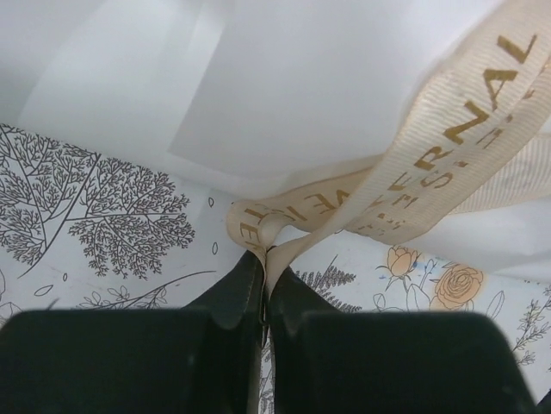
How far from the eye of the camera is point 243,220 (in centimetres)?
13.2

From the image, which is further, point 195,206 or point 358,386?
point 195,206

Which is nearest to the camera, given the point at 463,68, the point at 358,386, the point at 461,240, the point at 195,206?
the point at 358,386

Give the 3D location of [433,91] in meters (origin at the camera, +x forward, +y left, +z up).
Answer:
(0.074, -0.037, 0.026)

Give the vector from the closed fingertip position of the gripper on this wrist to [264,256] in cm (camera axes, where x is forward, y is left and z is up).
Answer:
(-2.8, 0.0, 0.1)

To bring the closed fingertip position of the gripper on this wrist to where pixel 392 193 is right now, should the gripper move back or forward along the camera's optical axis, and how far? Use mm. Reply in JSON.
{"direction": "back", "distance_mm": 57}

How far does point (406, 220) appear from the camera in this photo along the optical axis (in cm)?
10.4

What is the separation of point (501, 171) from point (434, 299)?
0.106m

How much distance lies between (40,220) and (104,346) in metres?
0.127

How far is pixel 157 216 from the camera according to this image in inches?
5.51

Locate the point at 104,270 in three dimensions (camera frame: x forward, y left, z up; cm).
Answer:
(14.4, 7.1, -2.6)

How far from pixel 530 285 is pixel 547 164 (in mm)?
129

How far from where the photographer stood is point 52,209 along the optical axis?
13.3 centimetres

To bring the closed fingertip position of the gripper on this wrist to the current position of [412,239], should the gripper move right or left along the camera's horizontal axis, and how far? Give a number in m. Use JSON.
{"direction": "right", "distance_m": 0.050}

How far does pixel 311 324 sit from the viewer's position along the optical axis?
0.034 m

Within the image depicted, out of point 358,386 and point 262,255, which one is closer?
point 358,386

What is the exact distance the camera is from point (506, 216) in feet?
0.365

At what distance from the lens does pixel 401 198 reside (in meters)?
0.095

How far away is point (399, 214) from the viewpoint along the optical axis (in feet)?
0.332

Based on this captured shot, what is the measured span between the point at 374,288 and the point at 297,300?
0.321 ft

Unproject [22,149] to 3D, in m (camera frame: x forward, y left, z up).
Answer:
(0.124, 0.092, 0.022)

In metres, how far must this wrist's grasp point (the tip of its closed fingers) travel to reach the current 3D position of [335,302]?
0.048

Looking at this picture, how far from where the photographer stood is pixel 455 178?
9.1cm

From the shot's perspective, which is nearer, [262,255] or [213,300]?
[213,300]

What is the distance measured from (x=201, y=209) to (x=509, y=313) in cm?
18.1

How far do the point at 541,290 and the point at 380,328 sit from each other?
21.2 cm

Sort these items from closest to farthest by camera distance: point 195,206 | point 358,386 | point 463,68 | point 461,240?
point 358,386 < point 463,68 < point 461,240 < point 195,206
